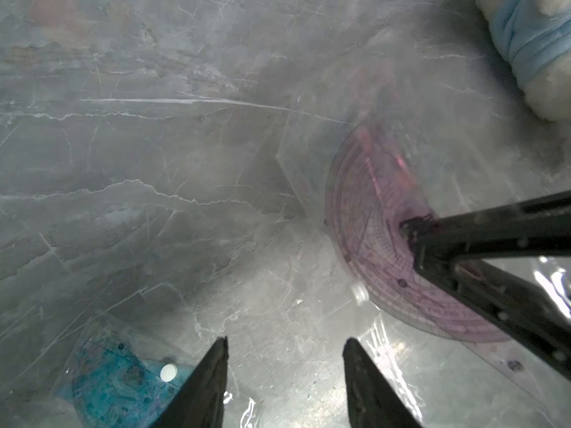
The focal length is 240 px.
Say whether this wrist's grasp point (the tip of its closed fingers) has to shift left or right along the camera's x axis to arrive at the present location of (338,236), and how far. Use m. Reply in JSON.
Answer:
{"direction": "right", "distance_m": 0.052}

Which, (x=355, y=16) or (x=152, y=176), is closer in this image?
(x=152, y=176)

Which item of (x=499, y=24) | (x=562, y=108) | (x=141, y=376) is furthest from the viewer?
(x=499, y=24)

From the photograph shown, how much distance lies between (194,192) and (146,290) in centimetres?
9.8

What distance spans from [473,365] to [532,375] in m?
0.060

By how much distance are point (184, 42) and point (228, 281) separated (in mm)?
270

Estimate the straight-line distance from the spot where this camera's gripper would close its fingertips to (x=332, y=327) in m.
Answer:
0.146

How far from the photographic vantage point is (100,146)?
0.258 metres

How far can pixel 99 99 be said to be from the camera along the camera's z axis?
27.0 cm

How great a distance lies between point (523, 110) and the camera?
0.946 feet

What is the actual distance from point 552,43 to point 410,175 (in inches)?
6.59

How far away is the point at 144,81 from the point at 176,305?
0.771 ft

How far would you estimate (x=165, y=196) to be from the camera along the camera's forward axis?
248mm

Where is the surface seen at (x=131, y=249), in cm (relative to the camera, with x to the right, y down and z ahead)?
(-14.9, 3.2, 23.5)

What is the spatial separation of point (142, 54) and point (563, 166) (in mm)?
510

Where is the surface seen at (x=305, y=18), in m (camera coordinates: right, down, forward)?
(0.026, -0.234, 0.306)

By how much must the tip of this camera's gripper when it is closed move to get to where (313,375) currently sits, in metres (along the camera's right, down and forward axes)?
(0.023, 0.086, 0.121)

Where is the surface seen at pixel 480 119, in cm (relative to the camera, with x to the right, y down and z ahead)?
(23.5, -10.7, 28.3)

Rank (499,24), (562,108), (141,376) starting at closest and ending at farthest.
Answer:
1. (141,376)
2. (562,108)
3. (499,24)

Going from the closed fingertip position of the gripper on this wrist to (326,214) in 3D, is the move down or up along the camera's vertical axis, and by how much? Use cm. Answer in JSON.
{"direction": "up", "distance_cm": 5.1}

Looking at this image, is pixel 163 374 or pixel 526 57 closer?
pixel 163 374

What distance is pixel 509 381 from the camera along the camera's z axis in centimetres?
22.2

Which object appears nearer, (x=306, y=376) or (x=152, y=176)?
(x=306, y=376)

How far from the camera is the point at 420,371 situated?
22.0 cm

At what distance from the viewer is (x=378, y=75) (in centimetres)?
29.1

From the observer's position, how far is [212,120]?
0.269m

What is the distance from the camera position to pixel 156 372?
21.2 centimetres
